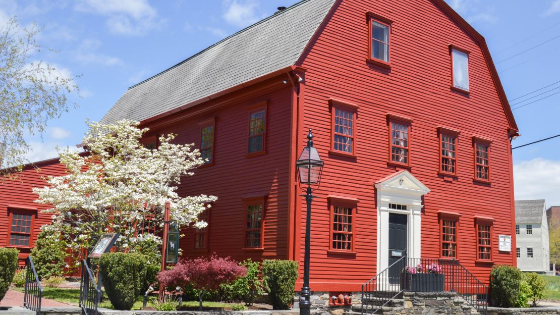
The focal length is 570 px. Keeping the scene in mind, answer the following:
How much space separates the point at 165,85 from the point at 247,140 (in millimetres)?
10397

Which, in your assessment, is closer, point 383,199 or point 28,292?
point 28,292

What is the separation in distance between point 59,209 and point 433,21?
15234mm

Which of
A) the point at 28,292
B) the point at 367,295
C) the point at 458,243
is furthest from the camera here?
the point at 458,243

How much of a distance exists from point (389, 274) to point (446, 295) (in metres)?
2.17

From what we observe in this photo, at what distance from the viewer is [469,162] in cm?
2183

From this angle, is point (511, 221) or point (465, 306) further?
point (511, 221)

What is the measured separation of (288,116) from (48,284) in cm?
1068

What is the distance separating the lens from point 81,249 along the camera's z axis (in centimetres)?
2381

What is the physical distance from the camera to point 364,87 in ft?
62.1

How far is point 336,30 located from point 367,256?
740 cm

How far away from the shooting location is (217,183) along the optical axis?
2030 cm

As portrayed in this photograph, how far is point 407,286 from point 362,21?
8.96 metres

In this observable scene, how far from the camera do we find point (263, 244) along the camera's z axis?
17406mm

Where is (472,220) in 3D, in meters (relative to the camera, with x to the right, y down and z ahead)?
(7.29, 2.39, 21.34)

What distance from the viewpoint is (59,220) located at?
1950cm

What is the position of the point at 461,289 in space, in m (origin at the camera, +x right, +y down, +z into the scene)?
(6.06, 4.40, 18.84)

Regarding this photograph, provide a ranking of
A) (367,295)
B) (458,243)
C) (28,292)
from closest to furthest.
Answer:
(28,292), (367,295), (458,243)

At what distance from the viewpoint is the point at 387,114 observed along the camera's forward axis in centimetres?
1931

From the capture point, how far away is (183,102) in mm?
23188

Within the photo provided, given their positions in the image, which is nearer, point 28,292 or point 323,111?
point 28,292

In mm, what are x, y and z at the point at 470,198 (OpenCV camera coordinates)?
(7270, 1546, 21516)

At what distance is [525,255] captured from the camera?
2712 inches
